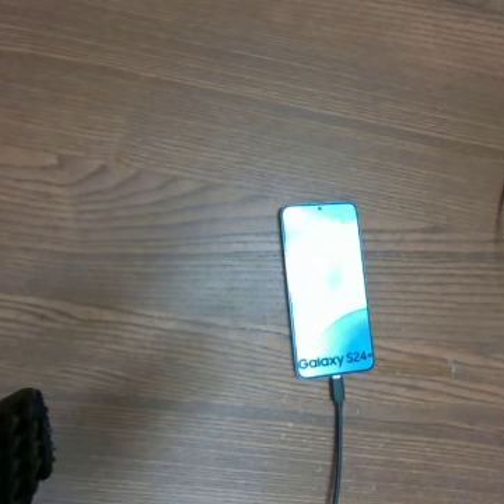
need width of the phone near (318,224)
Use a full sentence.
The true width of the phone near (318,224) is 0.074 metres.
Give me the depth of the phone near (318,224). Use a full sentence.
From where the picture was taken, the phone near (318,224) is about 0.421 metres away.
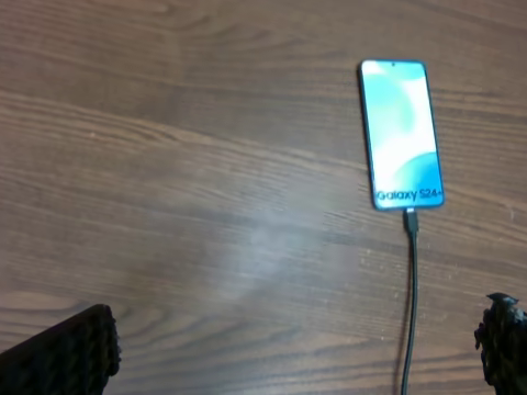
Give me the depth of the phone near (399,115). Use a full sentence.
From where the picture was taken, the phone near (399,115) is about 0.364 metres away.
